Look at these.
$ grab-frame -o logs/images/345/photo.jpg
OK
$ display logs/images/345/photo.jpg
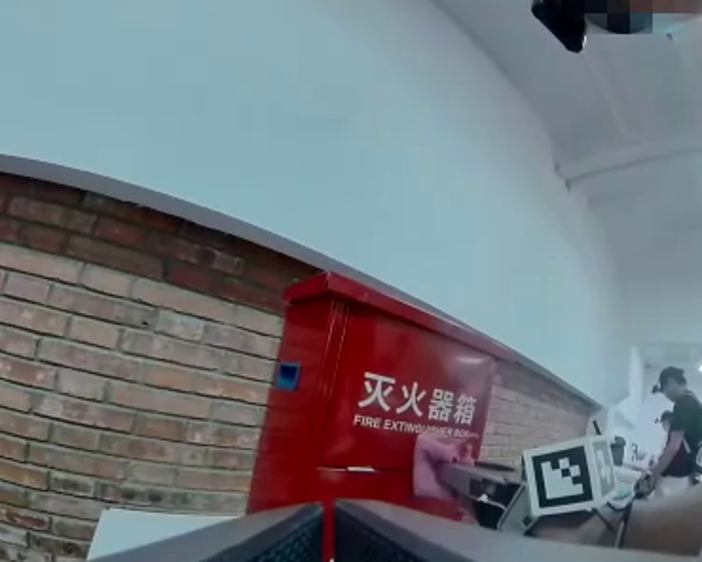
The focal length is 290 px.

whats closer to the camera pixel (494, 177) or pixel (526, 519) pixel (526, 519)
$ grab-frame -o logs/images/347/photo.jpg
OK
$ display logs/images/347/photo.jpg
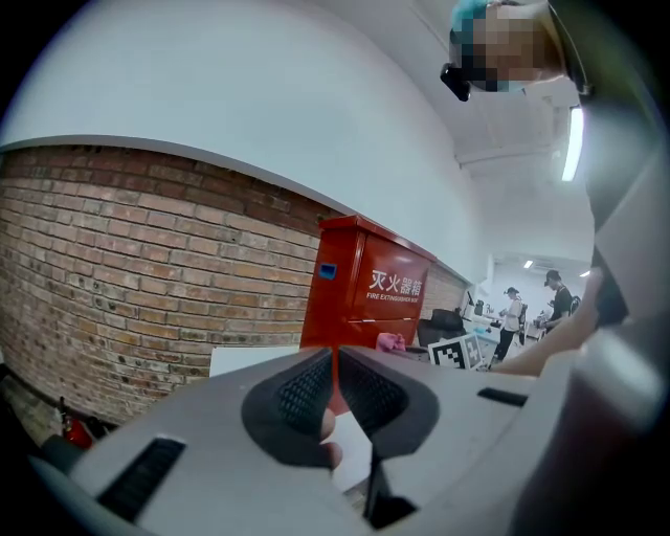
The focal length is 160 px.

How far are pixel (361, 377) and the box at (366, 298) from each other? 28 centimetres
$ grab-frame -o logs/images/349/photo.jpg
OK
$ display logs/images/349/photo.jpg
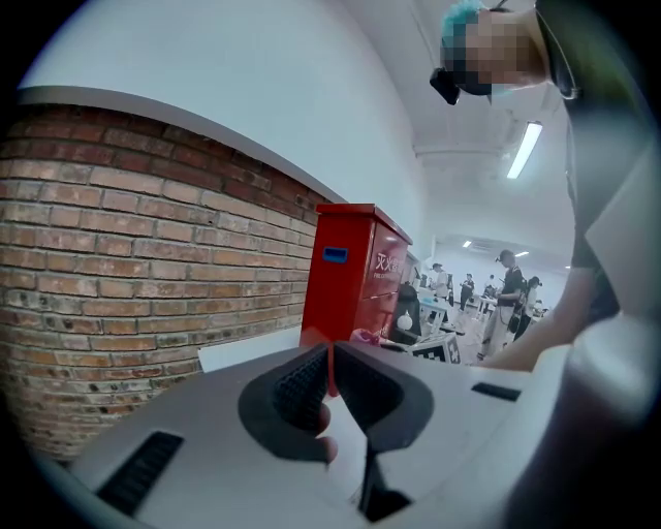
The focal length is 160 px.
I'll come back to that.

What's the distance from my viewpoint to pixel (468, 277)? 388 centimetres
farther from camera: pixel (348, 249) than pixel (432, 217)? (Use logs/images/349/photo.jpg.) no
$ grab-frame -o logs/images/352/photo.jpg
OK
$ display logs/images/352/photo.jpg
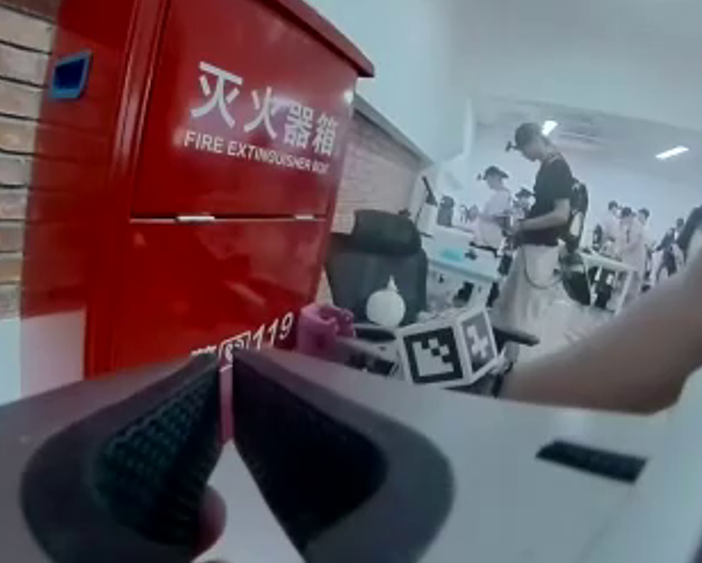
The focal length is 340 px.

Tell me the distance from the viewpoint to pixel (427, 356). 37 centimetres
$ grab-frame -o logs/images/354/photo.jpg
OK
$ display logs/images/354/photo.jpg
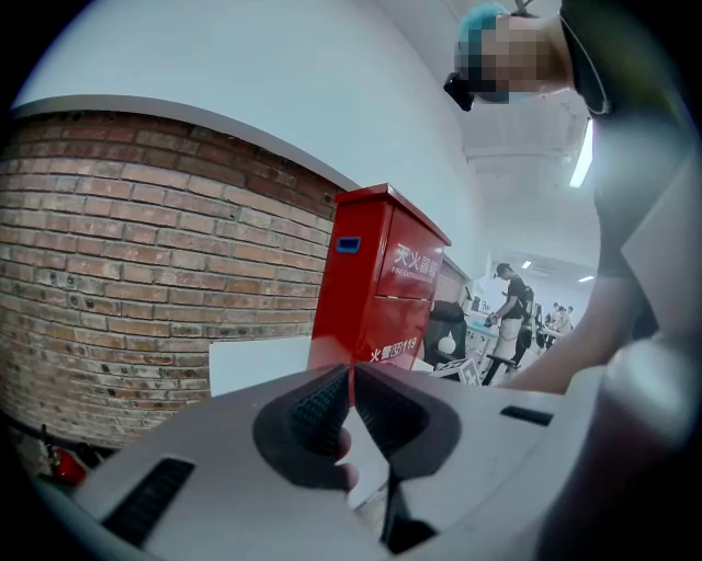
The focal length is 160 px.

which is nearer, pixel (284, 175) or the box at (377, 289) the box at (377, 289)
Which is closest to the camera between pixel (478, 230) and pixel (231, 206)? pixel (231, 206)
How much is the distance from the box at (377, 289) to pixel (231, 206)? 53 centimetres
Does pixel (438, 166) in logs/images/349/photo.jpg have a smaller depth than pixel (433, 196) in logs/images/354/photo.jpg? no
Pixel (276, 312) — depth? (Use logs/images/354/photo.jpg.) 63 centimetres
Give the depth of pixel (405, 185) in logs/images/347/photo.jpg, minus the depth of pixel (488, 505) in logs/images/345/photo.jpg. 64 centimetres
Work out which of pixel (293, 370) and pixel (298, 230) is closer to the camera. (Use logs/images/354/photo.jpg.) pixel (293, 370)
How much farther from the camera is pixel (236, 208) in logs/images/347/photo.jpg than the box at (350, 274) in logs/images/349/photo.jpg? 16 centimetres
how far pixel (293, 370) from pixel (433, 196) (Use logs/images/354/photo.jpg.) 133 centimetres
